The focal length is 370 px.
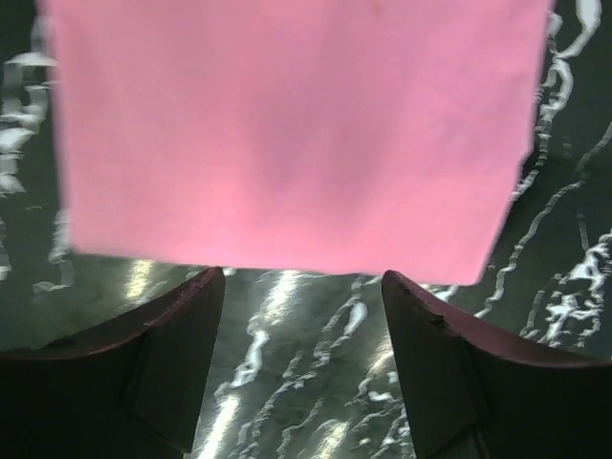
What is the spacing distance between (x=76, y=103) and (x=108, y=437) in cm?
19.8

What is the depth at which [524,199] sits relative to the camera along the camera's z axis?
250 mm

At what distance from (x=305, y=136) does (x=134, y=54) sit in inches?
4.03

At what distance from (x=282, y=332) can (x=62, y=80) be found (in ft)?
0.671

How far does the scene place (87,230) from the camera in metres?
0.230

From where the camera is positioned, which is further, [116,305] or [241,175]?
[116,305]

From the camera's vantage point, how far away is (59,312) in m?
0.248

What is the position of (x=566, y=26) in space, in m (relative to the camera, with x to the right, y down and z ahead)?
(0.152, -0.121, 0.216)

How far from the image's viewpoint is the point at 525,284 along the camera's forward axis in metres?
0.272

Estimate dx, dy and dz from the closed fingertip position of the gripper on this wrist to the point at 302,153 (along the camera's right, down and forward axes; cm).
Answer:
(-0.1, -6.6, 7.0)

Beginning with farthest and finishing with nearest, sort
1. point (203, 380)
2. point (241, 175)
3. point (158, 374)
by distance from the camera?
point (241, 175) → point (203, 380) → point (158, 374)

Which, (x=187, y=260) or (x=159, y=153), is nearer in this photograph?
(x=159, y=153)

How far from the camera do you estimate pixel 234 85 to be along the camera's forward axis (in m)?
0.205

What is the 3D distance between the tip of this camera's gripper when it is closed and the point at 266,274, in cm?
10.7

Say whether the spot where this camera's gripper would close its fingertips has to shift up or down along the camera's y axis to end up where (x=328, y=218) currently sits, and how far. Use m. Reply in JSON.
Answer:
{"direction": "up", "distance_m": 0.028}

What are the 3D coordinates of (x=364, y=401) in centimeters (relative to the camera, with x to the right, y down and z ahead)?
(4.6, 13.4, 29.5)

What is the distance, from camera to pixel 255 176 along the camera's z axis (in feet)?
0.731

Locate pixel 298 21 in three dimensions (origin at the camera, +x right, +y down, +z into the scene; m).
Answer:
(-0.005, -0.113, 0.197)

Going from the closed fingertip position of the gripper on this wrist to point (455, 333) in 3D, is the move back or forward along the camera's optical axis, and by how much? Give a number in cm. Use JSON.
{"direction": "back", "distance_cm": 6.3}

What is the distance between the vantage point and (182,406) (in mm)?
104

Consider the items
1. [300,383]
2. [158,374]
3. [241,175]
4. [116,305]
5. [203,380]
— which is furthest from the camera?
[300,383]

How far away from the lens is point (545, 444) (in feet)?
0.180

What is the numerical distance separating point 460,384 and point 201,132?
7.34 inches

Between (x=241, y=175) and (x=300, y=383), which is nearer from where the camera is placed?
(x=241, y=175)

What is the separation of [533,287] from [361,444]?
187 millimetres

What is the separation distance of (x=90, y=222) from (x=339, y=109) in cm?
16.6

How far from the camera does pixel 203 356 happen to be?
0.124 meters
